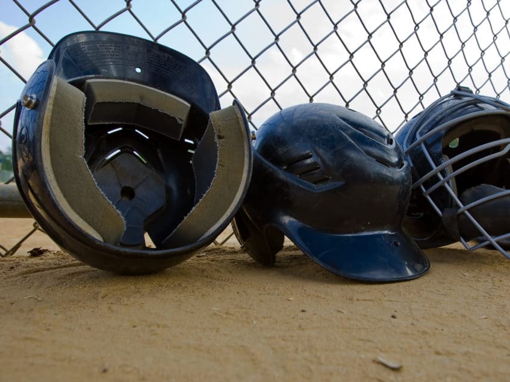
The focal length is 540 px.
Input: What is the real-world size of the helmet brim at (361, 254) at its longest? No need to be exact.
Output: 17 centimetres
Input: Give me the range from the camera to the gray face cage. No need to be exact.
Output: 65 centimetres
